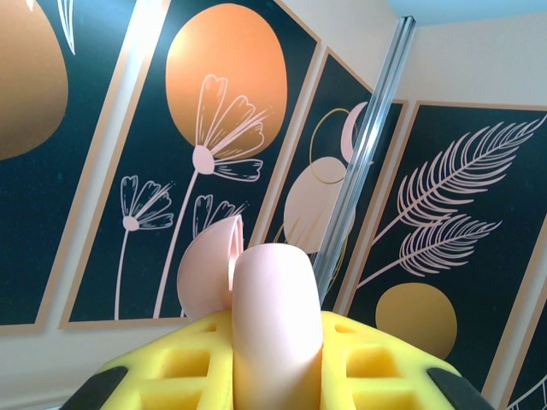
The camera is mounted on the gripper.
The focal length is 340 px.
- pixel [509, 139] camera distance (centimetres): 68.4
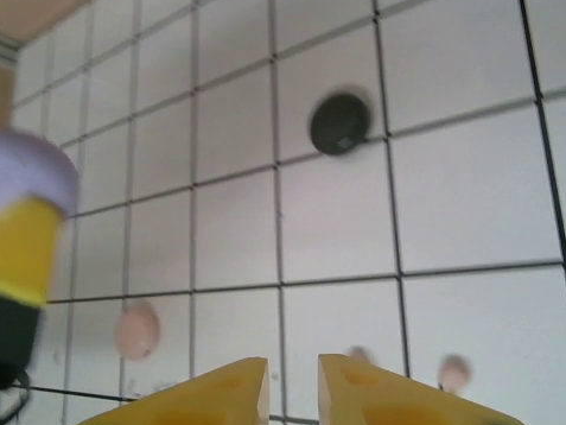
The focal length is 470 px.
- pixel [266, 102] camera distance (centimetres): 41.5
